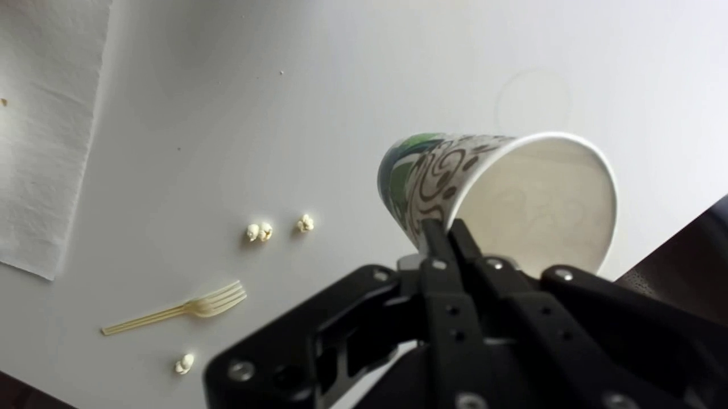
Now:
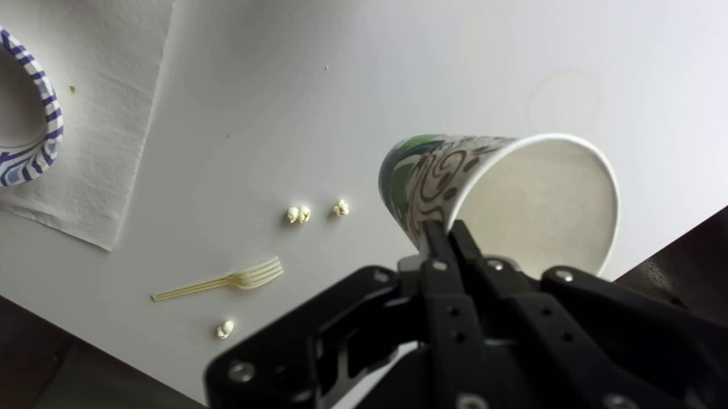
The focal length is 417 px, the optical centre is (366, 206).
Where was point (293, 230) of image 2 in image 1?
[255, 249]
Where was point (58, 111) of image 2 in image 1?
out of view
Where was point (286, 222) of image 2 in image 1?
[247, 241]
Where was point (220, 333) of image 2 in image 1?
[179, 368]
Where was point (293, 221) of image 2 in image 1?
[253, 239]
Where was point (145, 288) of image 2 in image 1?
[94, 321]
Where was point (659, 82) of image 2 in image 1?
[628, 78]
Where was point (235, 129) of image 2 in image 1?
[185, 141]
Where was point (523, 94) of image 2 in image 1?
[490, 94]
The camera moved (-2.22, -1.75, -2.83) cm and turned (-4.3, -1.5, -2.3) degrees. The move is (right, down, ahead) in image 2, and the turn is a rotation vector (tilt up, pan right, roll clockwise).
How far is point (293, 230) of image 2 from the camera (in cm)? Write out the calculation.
In image 1: (255, 249)
Lens distortion: small
With the camera's turn undone = (255, 249) rotated by (4.3, 1.5, 2.3) degrees = (266, 213)
Shift in x = 266 − 293 = -27 px
Pixels from centre = 266 − 366 = -100 px
Depth = (focal length × move right − pixels from centre × move ahead) ÷ shift = (417 × (-2.22) − (-100) × (-2.83)) ÷ (-27) = (-925.74 − 283) ÷ (-27) = -1208.74 ÷ (-27) = 44.8 cm
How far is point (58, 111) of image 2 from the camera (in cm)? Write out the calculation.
In image 1: out of view, so can't triangulate
Depth by eye ≈ 34.0 cm
